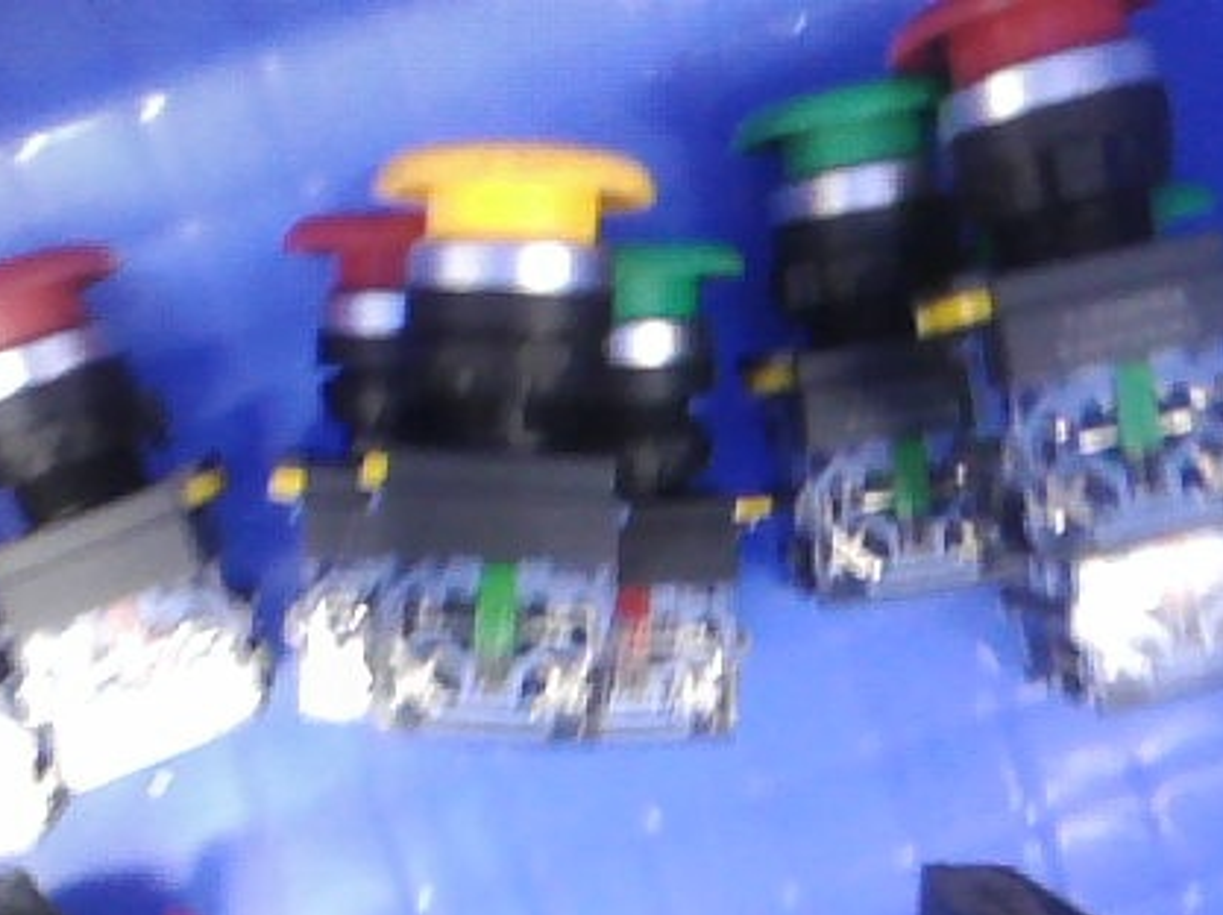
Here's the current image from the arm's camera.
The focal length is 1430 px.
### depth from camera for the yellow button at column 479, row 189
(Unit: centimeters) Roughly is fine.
19

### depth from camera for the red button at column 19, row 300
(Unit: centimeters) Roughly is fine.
21

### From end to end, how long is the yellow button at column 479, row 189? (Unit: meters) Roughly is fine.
0.04

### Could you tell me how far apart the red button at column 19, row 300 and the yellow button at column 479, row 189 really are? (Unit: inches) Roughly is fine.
3

